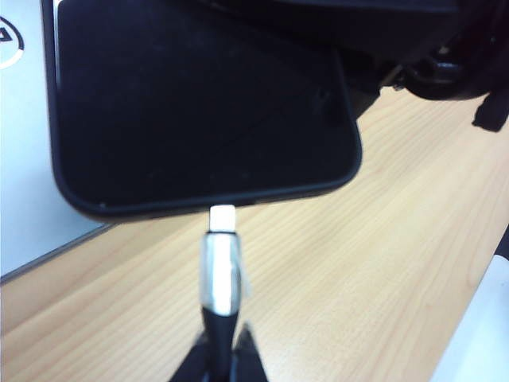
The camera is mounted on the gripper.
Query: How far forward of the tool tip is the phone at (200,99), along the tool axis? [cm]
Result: 2.7
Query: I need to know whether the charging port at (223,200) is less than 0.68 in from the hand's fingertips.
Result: no
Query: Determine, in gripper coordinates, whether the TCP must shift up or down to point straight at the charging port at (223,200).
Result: up
